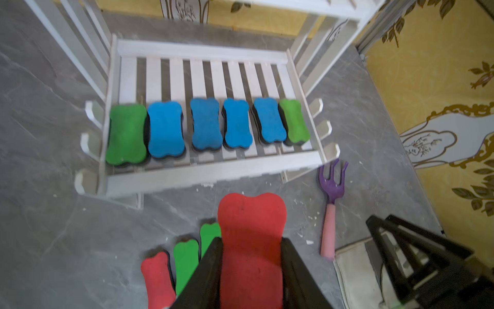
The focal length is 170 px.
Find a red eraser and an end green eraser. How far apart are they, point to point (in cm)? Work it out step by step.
Red eraser: pixel (251, 213), depth ~ 9.3 cm
End green eraser: pixel (293, 120), depth ~ 26.1 cm
Offset in the image plane ~ 10.1 cm
Depth offset = 26.1 - 9.3 = 16.8 cm
Distance = sqrt(offset in the image plane**2 + depth offset**2) = sqrt(10.1**2 + 16.8**2) = 19.6 cm
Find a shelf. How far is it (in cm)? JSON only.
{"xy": [213, 171], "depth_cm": 21.5}
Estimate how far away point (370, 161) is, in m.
0.477
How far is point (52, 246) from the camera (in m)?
0.260
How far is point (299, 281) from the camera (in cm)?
6.4
